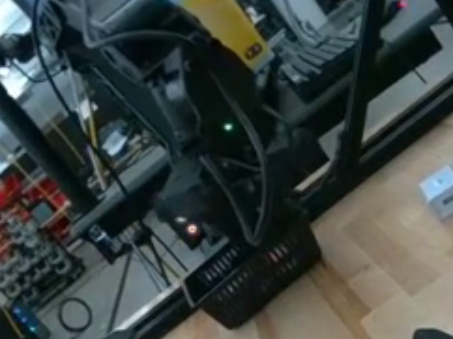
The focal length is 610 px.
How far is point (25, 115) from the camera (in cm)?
115.5
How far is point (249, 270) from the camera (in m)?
0.615
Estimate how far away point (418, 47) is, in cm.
100.0
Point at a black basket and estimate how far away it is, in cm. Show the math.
Pixel: (244, 276)
Edges: (203, 310), (307, 224)
Apparent span = √((307 - 203)² + (310 - 224)²) = 135 px
True span ≈ 13.7 cm
Distance from the camera = focal length · true span / apparent span = 610 · 13.7 / 135 = 61.9 cm
